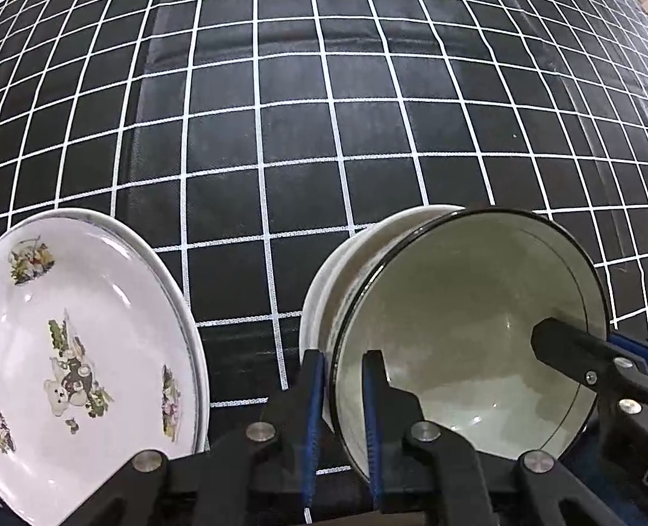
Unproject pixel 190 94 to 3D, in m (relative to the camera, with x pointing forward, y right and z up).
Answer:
(0.232, -0.096, 0.119)

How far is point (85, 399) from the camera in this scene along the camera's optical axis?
16.5cm

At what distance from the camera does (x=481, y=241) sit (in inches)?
5.05

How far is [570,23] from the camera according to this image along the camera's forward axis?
29.8 cm

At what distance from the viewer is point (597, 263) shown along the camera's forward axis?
231 millimetres

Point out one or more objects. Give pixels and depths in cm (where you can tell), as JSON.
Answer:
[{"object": "decorated plate", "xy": [77, 359], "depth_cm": 16.8}, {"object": "plain white bowl", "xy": [336, 269]}, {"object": "table", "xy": [336, 70], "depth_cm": 24.5}]

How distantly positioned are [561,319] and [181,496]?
14.0cm

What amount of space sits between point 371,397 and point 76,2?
0.447 metres

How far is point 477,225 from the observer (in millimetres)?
123

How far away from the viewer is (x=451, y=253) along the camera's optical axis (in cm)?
13.5

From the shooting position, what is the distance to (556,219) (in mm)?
235

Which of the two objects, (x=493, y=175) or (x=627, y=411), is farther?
(x=493, y=175)

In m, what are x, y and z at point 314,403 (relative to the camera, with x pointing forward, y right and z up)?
(0.090, -0.003, -0.036)

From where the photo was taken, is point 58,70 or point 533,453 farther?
point 58,70

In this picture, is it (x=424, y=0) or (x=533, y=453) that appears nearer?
(x=533, y=453)

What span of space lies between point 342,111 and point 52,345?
0.237 metres

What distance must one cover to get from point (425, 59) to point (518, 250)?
0.674ft

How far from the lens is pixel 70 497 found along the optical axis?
0.144 metres
